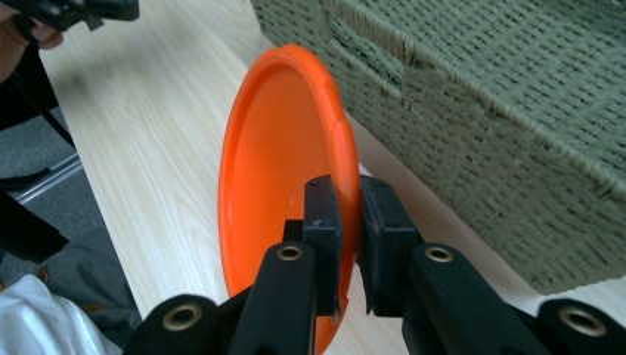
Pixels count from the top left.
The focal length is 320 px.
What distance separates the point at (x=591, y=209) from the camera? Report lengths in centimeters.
Roughly 14.3 cm
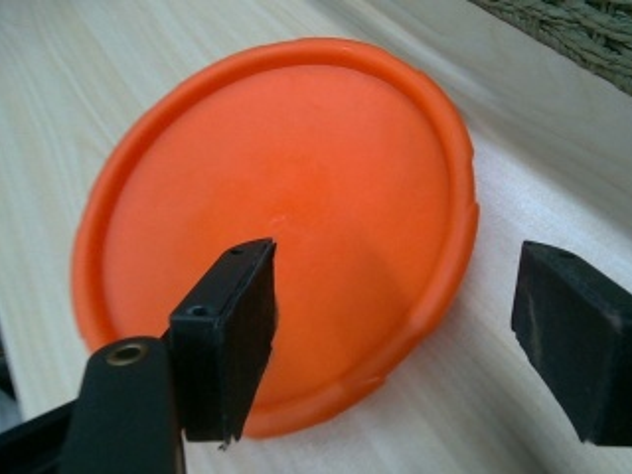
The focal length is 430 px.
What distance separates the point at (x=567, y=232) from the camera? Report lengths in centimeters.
Roughly 13.0 cm
